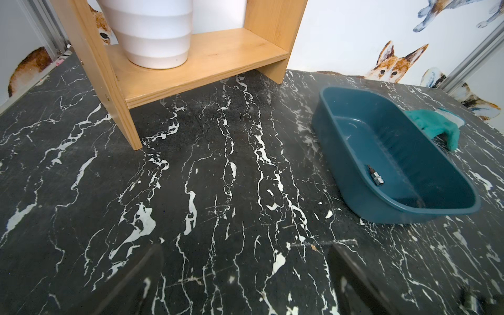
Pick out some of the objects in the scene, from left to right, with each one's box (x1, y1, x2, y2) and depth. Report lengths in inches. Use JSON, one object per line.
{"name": "white plant pot", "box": [97, 0, 193, 69], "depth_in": 8.6}
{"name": "wooden shelf", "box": [106, 28, 289, 109], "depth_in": 12.7}
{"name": "teal plastic tub", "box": [312, 87, 481, 224], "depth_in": 12.4}
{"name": "small metal connector", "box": [367, 165, 385, 186], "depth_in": 11.4}
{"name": "teal glove", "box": [405, 109, 460, 151], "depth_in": 16.3}

